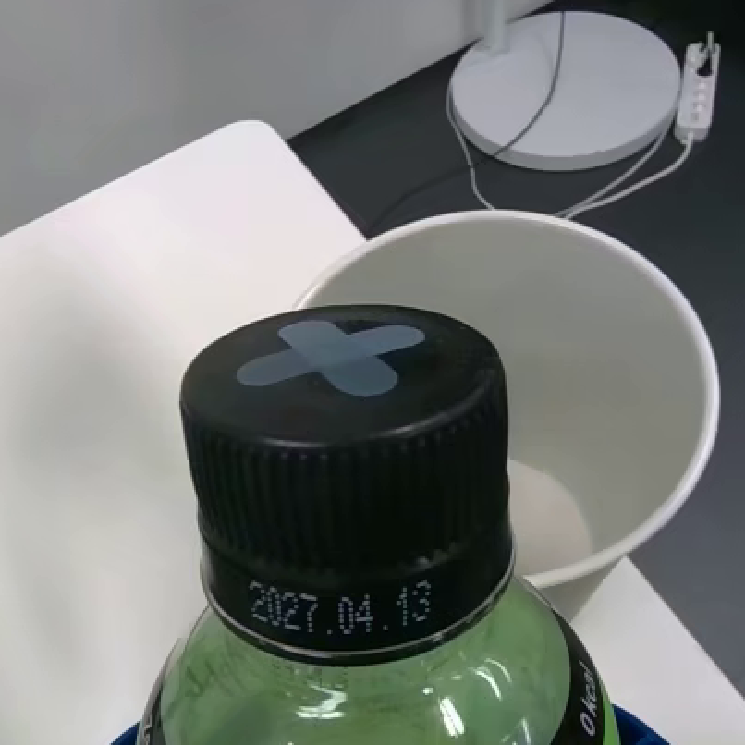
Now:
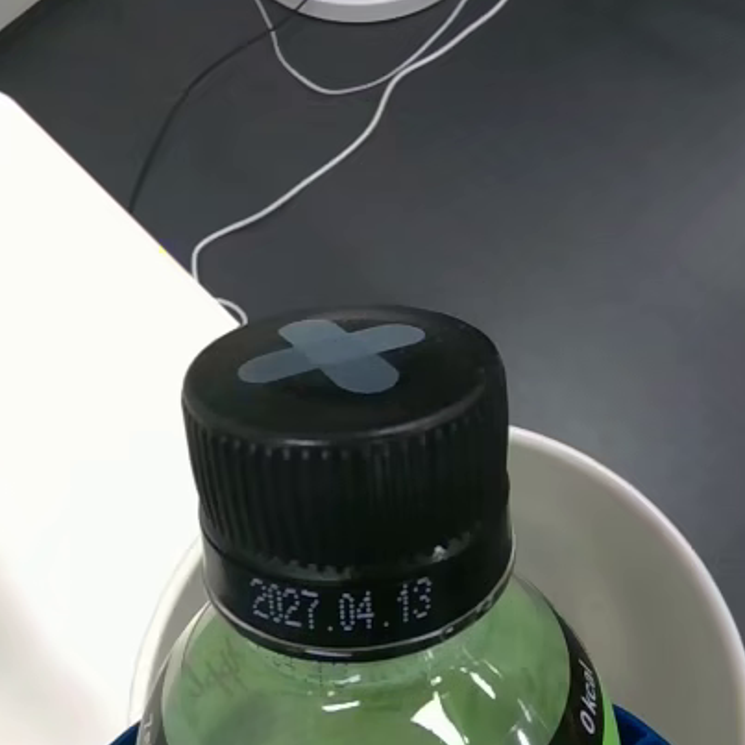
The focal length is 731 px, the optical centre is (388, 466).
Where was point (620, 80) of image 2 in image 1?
out of view
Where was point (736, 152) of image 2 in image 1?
out of view
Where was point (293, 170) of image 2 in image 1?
hidden
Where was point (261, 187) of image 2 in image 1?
hidden
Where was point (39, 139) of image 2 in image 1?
[283, 151]
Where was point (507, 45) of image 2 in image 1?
[675, 198]
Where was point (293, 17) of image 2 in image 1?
[490, 161]
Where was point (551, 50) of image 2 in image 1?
[716, 206]
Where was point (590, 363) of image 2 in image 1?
[717, 470]
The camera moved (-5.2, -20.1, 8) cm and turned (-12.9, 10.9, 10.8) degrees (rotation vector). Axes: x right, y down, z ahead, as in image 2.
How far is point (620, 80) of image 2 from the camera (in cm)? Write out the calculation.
Same point in image 1: out of view, so can't triangulate
Depth ≈ 144.5 cm
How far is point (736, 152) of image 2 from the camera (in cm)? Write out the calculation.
Same point in image 1: out of view, so can't triangulate
Depth ≈ 139.2 cm
